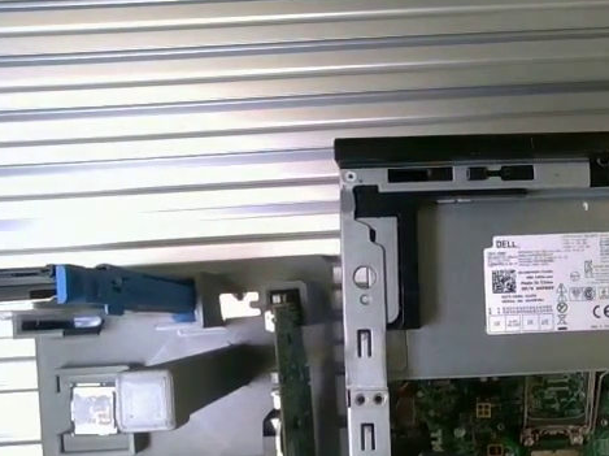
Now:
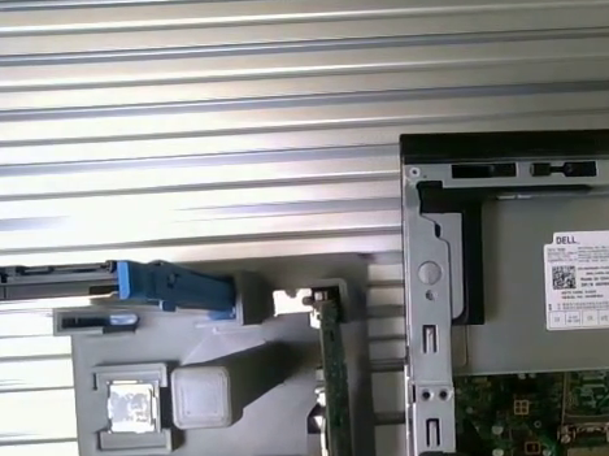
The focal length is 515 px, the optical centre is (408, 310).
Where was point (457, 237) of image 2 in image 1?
[393, 241]
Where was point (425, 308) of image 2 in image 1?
[359, 312]
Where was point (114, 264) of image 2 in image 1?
[54, 268]
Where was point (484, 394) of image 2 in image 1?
[448, 396]
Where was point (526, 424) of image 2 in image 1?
[489, 426]
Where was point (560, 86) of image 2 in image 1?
[525, 88]
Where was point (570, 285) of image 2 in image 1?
[510, 289]
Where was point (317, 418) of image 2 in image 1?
[273, 421]
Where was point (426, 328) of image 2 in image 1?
[361, 332]
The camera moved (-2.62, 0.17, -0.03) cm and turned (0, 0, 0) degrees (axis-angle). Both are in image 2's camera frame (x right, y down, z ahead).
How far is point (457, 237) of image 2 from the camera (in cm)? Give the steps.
Match in image 1: (393, 241)
Lens distortion: small
With the camera's turn undone = (393, 241) rotated by (0, 0, 0) degrees = (393, 241)
Shift in x = 393 − 457 = -64 px
Pixels from centre = 393 − 408 = -15 px
Depth = (focal length × move right − pixels from centre × move ahead) ÷ shift = (515 × (-2.62) − (-15) × (-0.03)) ÷ (-64) = (-1349.3 − 0.45) ÷ (-64) = -1349.75 ÷ (-64) = 21.1 cm
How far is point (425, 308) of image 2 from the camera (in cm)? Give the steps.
Match in image 1: (359, 312)
Lens distortion: small
With the camera's turn undone = (359, 312) rotated by (0, 0, 0) degrees = (359, 312)
Shift in x = 359 − 425 = -66 px
Pixels from centre = 359 − 408 = -49 px
Depth = (focal length × move right − pixels from centre × move ahead) ÷ shift = (515 × (-2.62) − (-49) × (-0.03)) ÷ (-66) = (-1349.3 − 1.47) ÷ (-66) = -1350.77 ÷ (-66) = 20.5 cm
